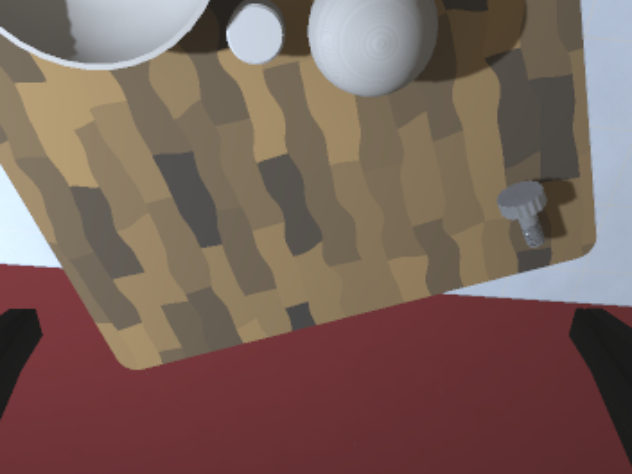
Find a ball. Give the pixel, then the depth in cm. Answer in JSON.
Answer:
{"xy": [372, 27], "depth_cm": 28.4}

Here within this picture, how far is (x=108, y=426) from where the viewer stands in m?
1.427

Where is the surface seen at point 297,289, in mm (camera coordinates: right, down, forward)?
(-14, 38, 433)

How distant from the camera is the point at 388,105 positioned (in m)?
0.370

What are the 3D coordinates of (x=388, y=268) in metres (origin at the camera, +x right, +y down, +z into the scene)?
(0.051, 0.022, 0.427)

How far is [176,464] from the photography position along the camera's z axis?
4.919 feet

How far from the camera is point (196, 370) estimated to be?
1353 millimetres

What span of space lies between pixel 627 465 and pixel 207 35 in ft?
5.396

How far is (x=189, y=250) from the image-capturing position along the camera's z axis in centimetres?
41.3

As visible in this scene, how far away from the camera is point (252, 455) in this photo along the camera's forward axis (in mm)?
1493

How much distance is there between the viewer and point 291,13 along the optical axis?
341 mm

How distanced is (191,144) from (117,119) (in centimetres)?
4.7

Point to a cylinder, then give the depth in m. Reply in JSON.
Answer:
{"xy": [255, 31], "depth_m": 0.320}

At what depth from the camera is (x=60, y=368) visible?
52.55 inches

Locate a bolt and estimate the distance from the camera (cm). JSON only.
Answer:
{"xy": [525, 209], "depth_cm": 37.6}
